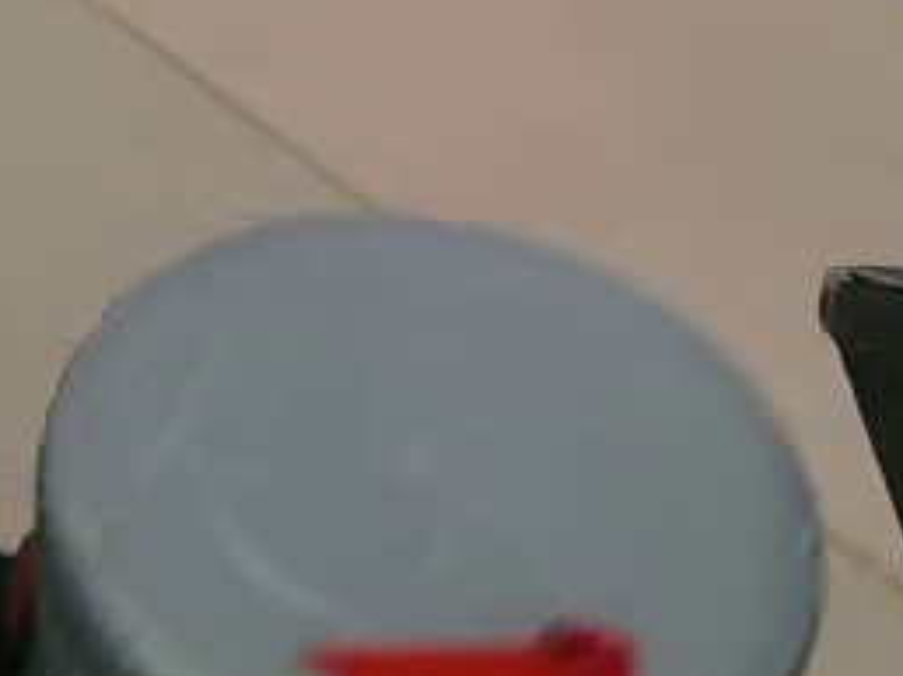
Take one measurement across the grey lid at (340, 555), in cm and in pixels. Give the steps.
Real size ~ 4.0 cm
Endpoints: (38, 478), (804, 675)
Apparent size = sqrt((804 - 38)**2 + (675 - 478)**2) = 791 px
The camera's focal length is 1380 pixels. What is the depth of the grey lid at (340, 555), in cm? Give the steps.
Depth = focal length * real size / apparent size = 1380 * 4.0 / 791 = 7.0 cm
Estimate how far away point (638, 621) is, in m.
0.06
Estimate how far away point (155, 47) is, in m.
0.47
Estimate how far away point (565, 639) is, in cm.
6.4
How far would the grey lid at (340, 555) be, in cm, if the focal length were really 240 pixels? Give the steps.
Depth = focal length * real size / apparent size = 240 * 4.0 / 791 = 1.2 cm
